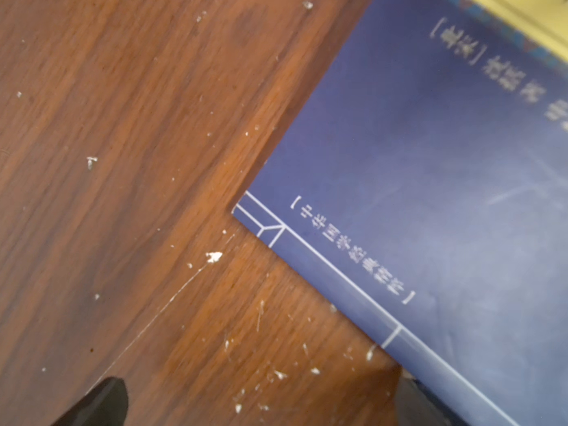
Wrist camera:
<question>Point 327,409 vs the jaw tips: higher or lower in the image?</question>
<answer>Point 327,409 is lower in the image.</answer>
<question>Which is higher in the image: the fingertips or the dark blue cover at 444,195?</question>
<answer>In the image, the dark blue cover at 444,195 appears higher than the fingertips.</answer>
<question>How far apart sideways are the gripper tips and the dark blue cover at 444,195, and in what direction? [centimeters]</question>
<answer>Compared with the fingertips, the dark blue cover at 444,195 sits off to the side by 6.1 centimeters to the right.</answer>
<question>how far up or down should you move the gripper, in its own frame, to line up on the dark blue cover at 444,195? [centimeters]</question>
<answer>The gripper's vertical error to the dark blue cover at 444,195, expressed in its own frame, is 5.4 centimeters up.</answer>
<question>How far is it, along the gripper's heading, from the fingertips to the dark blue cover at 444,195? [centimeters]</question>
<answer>Moving straight along its axis, the tool tip reaches the level of the dark blue cover at 444,195 after 2.2 centimeters.</answer>
